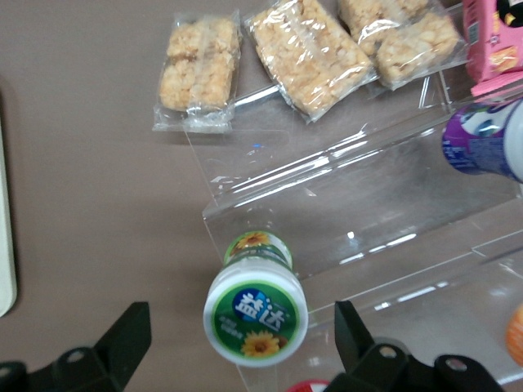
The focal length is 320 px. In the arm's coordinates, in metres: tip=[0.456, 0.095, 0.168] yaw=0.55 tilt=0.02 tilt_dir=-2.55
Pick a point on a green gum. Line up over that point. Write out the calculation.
Green gum: pixel (256, 314)
Going straight down, the gripper lands at: (245, 302)
Offset right in the image ≈ 0.005 m
Offset up in the image ≈ -0.007 m
Image right, in the arm's axes = (cos(yaw), sin(yaw)) = (cos(0.55), sin(0.55)) = (0.853, 0.523)
Image up, in the arm's axes = (-sin(yaw), cos(yaw)) = (-0.523, 0.853)
Move = offset right × image right + offset up × image up = 0.005 × (0.853, 0.523) + (-0.007) × (-0.523, 0.853) = (0.008, -0.003) m
Goal = tip + move = (0.456, 0.095) + (0.008, -0.003) = (0.464, 0.092) m
Length of the move = √(0.008² + (-0.003)²) = 0.009 m
Lined up before moving (within 0.02 m)? 0.009 < 0.02, so yes
